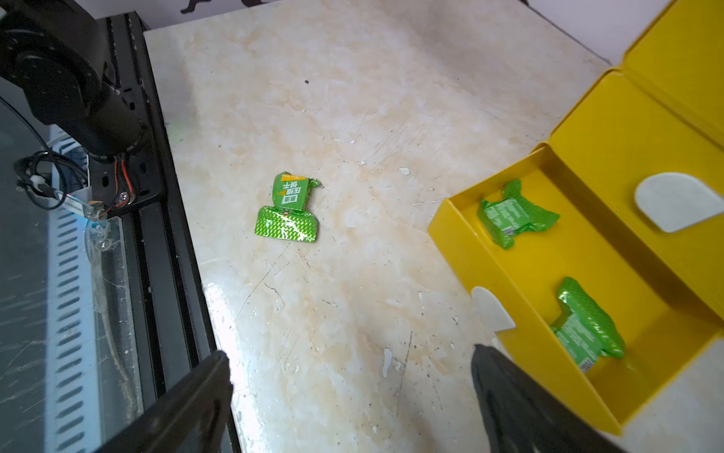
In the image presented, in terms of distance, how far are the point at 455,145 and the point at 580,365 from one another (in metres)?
0.26

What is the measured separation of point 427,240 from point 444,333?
9.1cm

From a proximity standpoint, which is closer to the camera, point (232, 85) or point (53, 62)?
point (53, 62)

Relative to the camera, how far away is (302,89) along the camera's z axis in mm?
390

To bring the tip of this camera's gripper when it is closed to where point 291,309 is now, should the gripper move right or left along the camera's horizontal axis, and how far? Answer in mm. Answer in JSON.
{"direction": "left", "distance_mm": 62}

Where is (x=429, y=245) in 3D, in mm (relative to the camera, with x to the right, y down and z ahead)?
(86, 28, 286)

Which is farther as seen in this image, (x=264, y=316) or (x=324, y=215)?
(x=324, y=215)

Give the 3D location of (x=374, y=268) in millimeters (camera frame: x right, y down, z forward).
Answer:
(23, 50, 272)

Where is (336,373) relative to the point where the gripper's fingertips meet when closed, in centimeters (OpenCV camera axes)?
(-1.6, 8.1, 13.4)

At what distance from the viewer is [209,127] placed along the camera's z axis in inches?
13.83

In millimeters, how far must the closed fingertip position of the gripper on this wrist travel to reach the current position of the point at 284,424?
171

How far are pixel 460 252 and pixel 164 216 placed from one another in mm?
327

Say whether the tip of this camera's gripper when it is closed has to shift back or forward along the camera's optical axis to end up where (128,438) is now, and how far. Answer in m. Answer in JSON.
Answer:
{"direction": "back", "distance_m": 0.037}

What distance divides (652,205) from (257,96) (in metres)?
0.44

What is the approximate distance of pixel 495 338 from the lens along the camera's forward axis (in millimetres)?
245

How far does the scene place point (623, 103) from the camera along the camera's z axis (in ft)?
0.62

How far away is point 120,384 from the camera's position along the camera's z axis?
21.6 centimetres

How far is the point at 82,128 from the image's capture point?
259mm

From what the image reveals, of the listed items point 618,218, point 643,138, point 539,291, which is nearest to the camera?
point 643,138

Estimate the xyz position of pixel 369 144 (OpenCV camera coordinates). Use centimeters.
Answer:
(2.3, -9.4, 34.7)

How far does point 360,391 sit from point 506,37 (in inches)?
22.98

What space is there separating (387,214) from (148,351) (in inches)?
10.38

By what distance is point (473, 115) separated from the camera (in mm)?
377

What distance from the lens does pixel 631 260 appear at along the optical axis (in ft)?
0.90

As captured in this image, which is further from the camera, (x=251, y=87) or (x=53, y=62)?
(x=251, y=87)

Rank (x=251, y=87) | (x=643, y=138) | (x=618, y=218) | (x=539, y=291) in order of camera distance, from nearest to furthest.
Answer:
1. (x=643, y=138)
2. (x=618, y=218)
3. (x=539, y=291)
4. (x=251, y=87)

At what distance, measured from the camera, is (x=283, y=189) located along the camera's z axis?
28.8 centimetres
